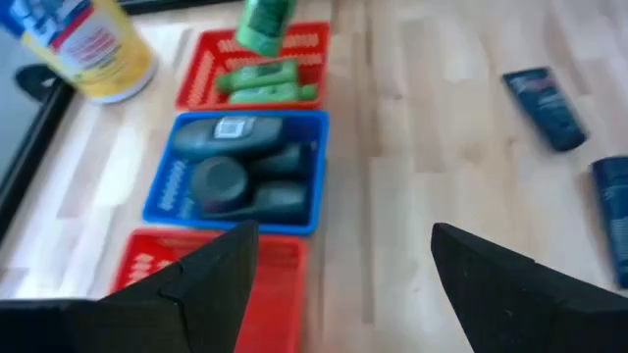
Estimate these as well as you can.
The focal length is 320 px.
Q: If you compare how far the green bottle seen at (269,23) and the red basket seen at (221,55) are from the gripper's fingertips, which one is farther?
A: The red basket.
Q: Quick check: is the cap seen at (308,93) within 200 mm of the fingertips on the gripper, as the crow flies? Return a boolean.
A: False
